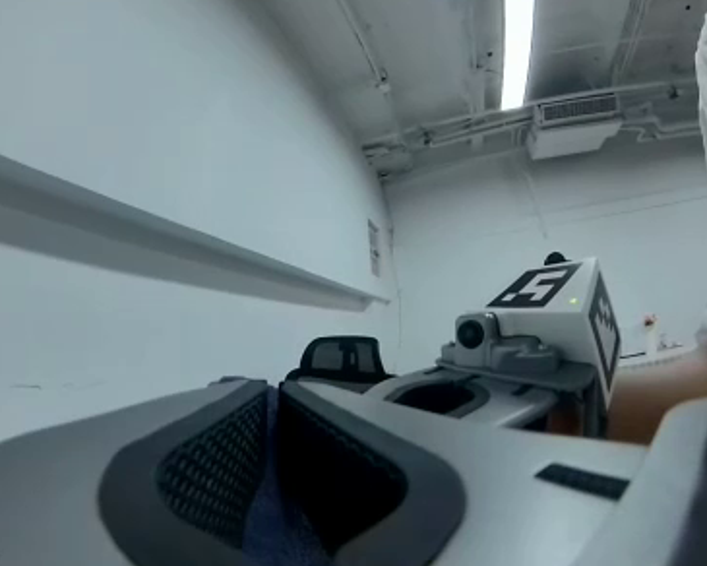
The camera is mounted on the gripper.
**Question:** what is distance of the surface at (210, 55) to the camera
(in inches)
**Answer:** 34.7 in

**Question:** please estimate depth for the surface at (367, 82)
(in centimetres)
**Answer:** 212.9 cm

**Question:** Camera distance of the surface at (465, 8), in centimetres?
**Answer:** 164.9 cm

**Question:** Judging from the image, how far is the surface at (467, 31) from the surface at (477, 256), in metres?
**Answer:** 2.170 m

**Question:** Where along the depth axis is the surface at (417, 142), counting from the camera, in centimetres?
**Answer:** 292.7 cm

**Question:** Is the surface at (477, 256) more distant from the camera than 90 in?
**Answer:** Yes

